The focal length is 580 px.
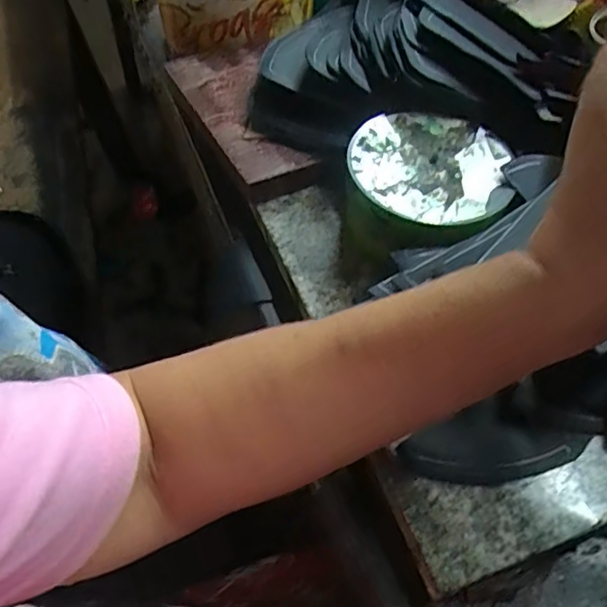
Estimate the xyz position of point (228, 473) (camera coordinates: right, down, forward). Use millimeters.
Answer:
(-35, 79, 268)

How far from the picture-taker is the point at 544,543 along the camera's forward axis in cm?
27.3

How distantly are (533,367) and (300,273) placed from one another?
0.565 ft

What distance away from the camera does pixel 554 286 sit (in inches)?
8.23

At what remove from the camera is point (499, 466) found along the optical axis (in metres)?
0.294

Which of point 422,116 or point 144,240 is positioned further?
point 144,240

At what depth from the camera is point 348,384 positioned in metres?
0.247

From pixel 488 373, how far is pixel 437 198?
13.5cm

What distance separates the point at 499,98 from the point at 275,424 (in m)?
0.262

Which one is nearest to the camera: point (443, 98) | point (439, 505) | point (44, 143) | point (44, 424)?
point (44, 424)

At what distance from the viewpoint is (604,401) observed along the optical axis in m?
0.308

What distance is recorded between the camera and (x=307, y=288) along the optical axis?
36.6 centimetres

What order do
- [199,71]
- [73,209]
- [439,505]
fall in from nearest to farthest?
1. [439,505]
2. [199,71]
3. [73,209]

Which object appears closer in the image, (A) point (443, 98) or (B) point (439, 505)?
(B) point (439, 505)

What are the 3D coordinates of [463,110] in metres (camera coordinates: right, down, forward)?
(0.105, -0.126, 0.378)

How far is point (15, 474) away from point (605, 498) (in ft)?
0.874

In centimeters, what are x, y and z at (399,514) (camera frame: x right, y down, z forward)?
(4.7, 10.3, 28.2)

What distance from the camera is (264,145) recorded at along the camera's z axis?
0.417m

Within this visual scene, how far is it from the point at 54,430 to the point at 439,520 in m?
0.180

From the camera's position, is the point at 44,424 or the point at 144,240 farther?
the point at 144,240

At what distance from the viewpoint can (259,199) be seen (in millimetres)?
409

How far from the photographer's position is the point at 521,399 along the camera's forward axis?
0.986 ft

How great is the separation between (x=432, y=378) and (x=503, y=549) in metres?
0.097
